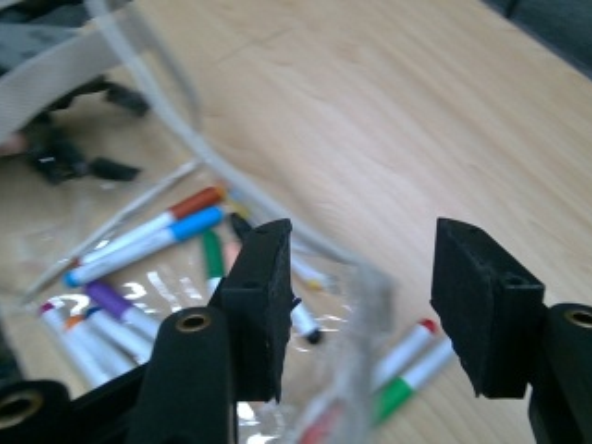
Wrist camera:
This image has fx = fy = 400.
depth of the surface at (289, 413) (inches): 12
nearer item, the surface at (507, 135) vs the surface at (271, 28): surface at (507, 135)
range the surface at (195, 93) to the surface at (128, 300) (inches): 9
direct distance the surface at (289, 413)–the surface at (271, 28) (inches): 16
the surface at (195, 93)/the surface at (128, 300) closer to camera: surface at (128, 300)
depth at the surface at (19, 232) (inches): 15
